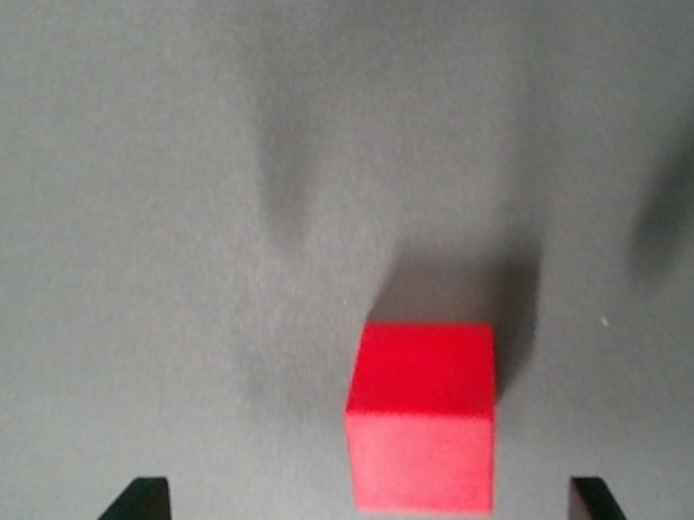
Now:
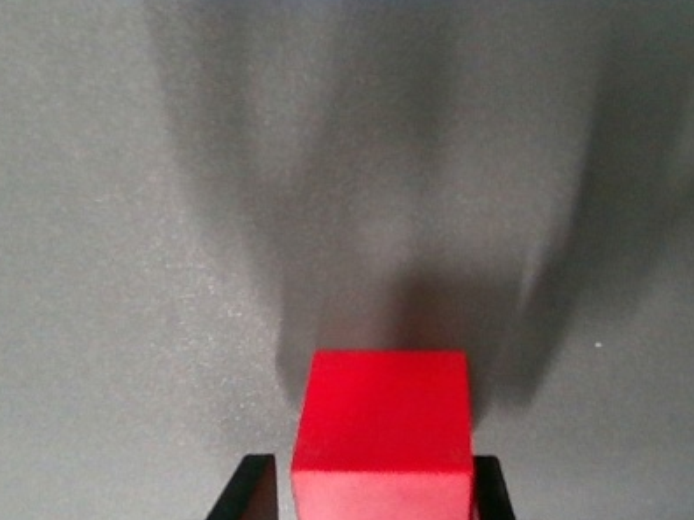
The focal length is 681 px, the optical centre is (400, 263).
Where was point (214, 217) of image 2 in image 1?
[279, 205]
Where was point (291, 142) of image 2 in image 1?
[343, 143]
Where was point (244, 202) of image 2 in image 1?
[304, 192]
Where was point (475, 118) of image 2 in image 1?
[495, 124]
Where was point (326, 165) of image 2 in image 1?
[372, 162]
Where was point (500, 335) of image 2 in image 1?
[518, 311]
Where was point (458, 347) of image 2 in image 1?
[482, 321]
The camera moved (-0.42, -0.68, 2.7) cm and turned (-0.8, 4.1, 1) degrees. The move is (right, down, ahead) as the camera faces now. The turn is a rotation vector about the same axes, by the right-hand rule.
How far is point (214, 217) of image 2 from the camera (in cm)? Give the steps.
In image 1: (279, 205)
Lens distortion: small
With the camera's turn undone = (279, 205) rotated by (0.8, -4.1, -1) degrees = (227, 197)
Parallax in y = 197 − 217 = -20 px
Pixels from centre = 197 − 263 = -66 px
Depth = (focal length × move down − pixels from centre × move ahead) ÷ parallax = (681 × (-0.68) − (-66) × 2.7) ÷ (-20) = (-463.08 − (-178.2)) ÷ (-20) = -284.88 ÷ (-20) = 14.2 cm
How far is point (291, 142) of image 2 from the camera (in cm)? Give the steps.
In image 1: (343, 143)
Lens distortion: small
With the camera's turn undone = (343, 143) rotated by (0.8, -4.1, -1) degrees = (291, 134)
Parallax in y = 134 − 142 = -8 px, too small to triangulate
Depth by eye ≈ 13.0 cm
